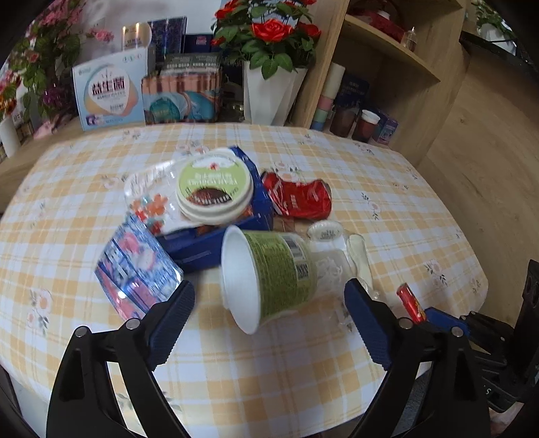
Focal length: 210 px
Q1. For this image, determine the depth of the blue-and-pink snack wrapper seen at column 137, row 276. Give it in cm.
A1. ~17.0 centimeters

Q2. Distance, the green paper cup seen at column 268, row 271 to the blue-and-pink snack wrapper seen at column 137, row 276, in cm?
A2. ~13.6 centimeters

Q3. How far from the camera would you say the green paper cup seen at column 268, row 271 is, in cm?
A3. ~13.0 centimeters

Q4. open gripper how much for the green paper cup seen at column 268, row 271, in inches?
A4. ~2.6 inches

